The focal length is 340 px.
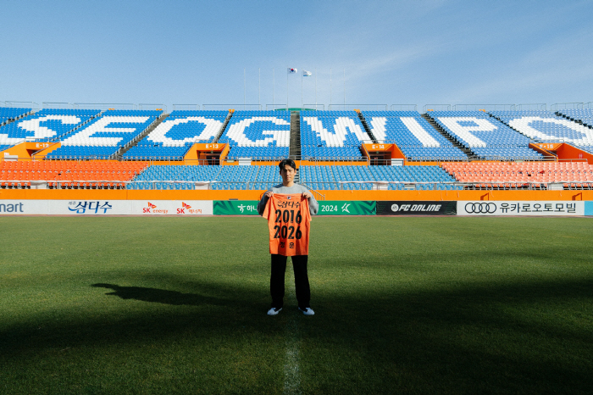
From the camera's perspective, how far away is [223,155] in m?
32.8

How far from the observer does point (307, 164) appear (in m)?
31.3

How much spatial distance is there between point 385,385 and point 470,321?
6.19 ft

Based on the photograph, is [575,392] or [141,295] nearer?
[575,392]

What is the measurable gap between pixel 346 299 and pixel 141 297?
299cm

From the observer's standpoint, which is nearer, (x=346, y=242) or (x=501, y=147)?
(x=346, y=242)

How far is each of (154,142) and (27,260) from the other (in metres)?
29.8

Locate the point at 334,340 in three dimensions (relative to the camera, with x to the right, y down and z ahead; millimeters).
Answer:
(395, 1495, 3529)

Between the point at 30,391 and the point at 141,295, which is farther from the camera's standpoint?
the point at 141,295

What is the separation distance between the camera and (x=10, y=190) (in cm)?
2188

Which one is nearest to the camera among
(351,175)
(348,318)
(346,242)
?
(348,318)

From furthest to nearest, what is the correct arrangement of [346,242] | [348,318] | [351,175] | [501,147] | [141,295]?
[501,147], [351,175], [346,242], [141,295], [348,318]

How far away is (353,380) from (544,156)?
121ft

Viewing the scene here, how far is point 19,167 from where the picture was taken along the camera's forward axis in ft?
92.4

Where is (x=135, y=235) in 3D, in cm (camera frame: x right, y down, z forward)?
(-550, 129, 1155)

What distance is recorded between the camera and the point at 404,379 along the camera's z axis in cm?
279

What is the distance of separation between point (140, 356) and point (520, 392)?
10.7 ft

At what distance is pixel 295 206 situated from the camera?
4215 millimetres

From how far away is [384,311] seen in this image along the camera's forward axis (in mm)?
4332

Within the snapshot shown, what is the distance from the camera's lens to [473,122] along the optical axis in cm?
4022

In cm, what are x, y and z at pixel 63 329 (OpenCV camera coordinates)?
(-262, 148, 378)

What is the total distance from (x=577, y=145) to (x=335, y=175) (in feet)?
84.6

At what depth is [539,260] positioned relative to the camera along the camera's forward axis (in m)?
7.41
